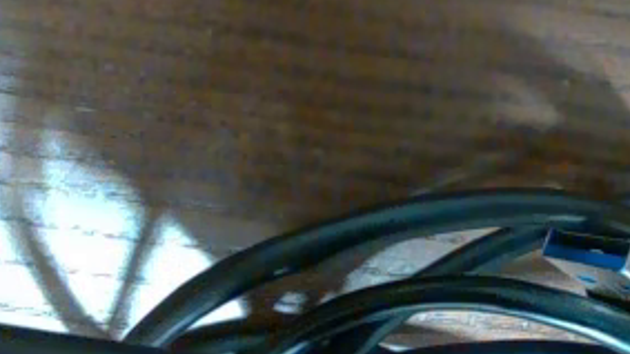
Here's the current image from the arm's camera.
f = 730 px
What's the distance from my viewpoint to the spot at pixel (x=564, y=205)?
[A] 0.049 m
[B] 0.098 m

B

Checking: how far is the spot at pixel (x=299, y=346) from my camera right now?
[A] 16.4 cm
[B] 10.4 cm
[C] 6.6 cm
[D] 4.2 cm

B

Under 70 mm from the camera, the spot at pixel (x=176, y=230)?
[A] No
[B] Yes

A

